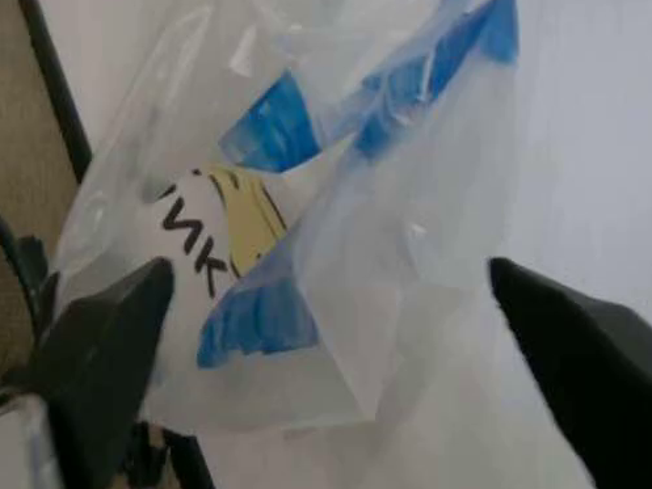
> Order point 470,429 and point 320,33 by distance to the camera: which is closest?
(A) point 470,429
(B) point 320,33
A
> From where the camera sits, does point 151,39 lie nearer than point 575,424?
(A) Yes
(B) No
B
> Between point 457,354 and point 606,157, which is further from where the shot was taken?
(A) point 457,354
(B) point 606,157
A
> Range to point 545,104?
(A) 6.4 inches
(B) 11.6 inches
B
